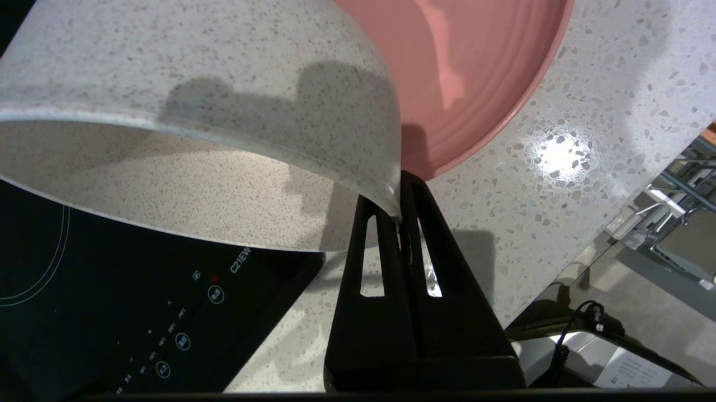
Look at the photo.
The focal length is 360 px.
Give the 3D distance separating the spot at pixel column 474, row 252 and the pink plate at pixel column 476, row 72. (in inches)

It comes to 3.8 in.

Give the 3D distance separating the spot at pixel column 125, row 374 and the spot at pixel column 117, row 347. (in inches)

It comes to 0.9 in.

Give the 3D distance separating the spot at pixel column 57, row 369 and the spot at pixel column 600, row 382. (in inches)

It comes to 35.1 in.

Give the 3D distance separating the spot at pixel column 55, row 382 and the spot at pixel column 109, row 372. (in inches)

It comes to 2.9 in.

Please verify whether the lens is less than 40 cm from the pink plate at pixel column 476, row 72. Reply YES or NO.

YES

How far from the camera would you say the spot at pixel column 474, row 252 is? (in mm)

202 mm.

